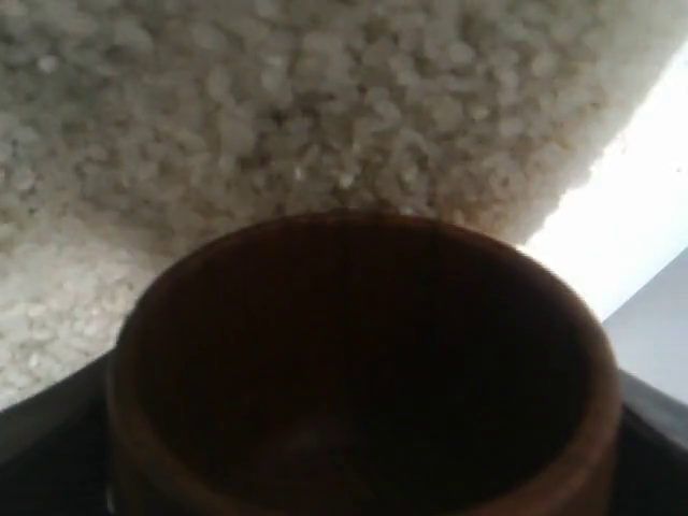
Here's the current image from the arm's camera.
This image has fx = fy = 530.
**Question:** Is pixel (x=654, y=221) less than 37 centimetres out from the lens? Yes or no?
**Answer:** Yes

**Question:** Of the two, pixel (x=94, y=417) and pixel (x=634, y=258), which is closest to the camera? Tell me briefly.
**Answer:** Pixel (x=94, y=417) is closer to the camera.

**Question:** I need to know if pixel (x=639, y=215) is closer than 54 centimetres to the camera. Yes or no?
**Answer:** Yes

